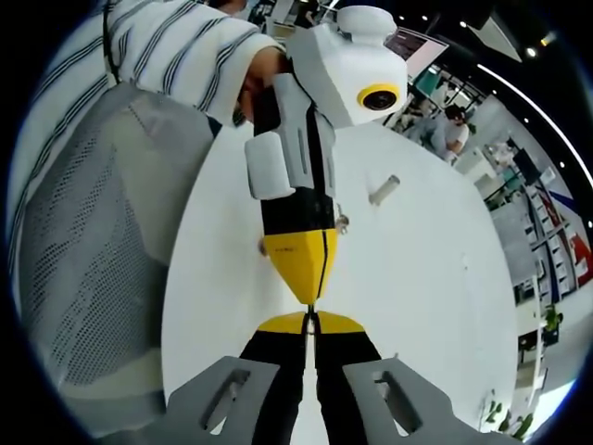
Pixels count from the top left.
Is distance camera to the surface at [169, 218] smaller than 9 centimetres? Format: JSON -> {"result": false}
